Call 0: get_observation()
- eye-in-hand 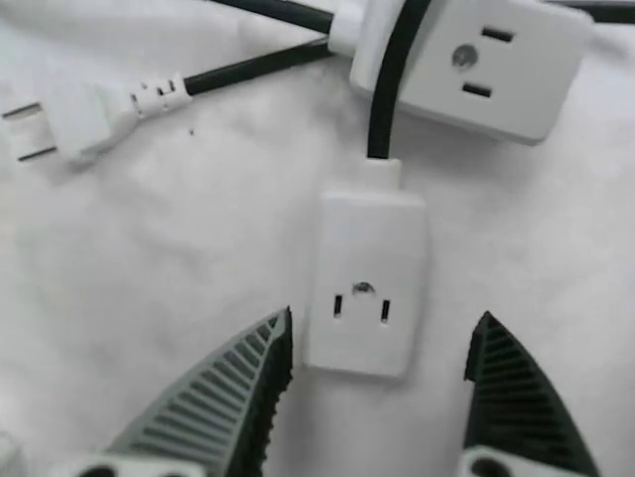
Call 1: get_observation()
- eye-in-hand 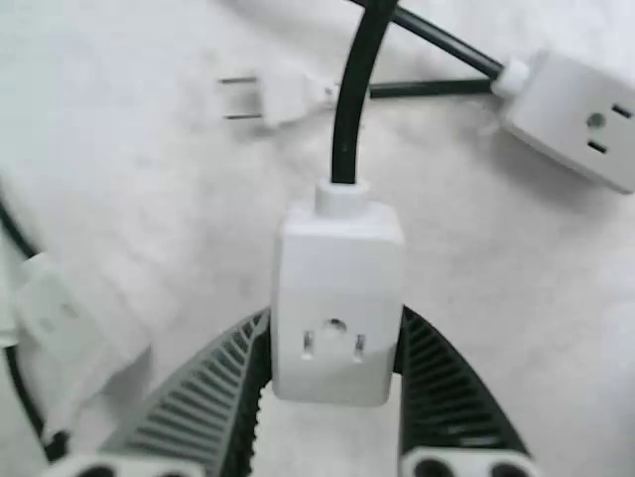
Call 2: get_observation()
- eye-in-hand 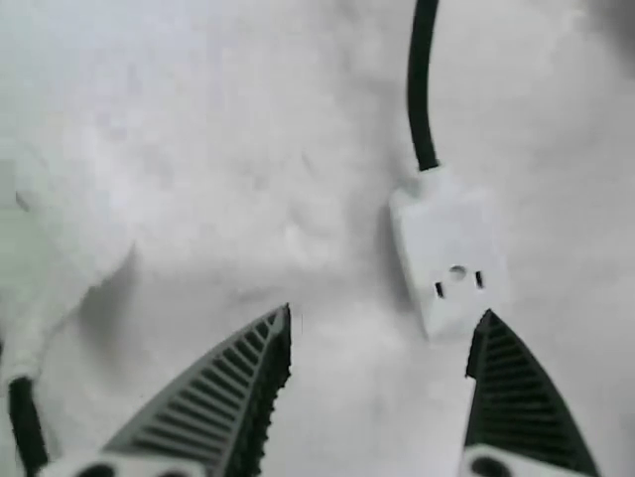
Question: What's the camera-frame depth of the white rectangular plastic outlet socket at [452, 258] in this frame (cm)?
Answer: about 14.5 centimeters

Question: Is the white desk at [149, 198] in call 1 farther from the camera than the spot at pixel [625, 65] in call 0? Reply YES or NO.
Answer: YES

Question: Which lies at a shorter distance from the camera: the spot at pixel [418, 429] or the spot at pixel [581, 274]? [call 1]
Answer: the spot at pixel [418, 429]

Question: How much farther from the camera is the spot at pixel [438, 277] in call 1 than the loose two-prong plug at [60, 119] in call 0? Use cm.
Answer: 4.6 centimeters

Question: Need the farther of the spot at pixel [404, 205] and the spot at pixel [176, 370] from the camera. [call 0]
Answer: the spot at pixel [176, 370]

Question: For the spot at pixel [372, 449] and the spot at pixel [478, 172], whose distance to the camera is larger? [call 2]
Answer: the spot at pixel [372, 449]

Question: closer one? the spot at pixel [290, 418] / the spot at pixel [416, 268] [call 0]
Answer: the spot at pixel [416, 268]

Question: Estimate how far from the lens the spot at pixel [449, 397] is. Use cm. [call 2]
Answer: about 17.4 centimeters

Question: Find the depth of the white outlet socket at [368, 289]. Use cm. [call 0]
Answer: about 12.0 centimeters

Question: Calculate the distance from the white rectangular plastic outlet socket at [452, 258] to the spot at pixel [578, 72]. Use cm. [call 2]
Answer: about 6.2 centimeters

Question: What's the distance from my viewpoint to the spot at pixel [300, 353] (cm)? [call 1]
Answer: about 10.9 centimeters

